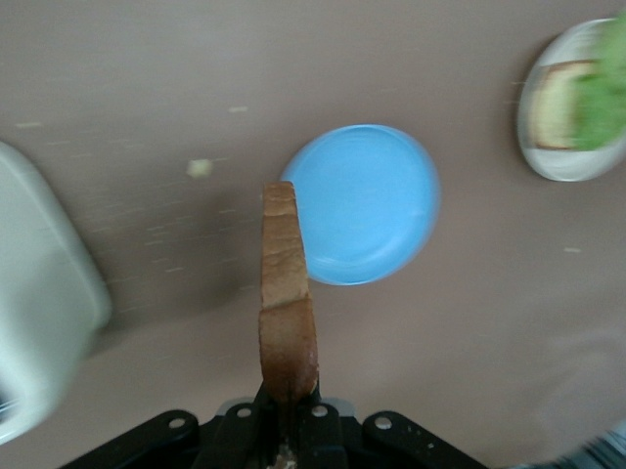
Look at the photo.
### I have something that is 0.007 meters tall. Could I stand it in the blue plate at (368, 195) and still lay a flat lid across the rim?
yes

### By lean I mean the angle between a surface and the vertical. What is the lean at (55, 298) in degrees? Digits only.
1

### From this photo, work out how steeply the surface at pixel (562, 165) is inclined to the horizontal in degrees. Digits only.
13

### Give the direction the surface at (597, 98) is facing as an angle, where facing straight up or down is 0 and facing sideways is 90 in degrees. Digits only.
12

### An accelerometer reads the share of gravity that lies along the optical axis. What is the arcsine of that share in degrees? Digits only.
65

